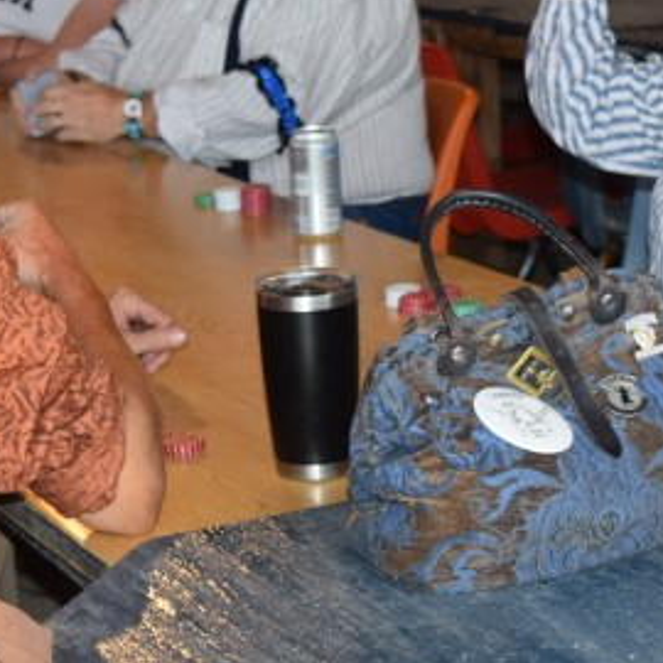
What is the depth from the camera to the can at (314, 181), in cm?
308.2
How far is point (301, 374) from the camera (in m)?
2.151
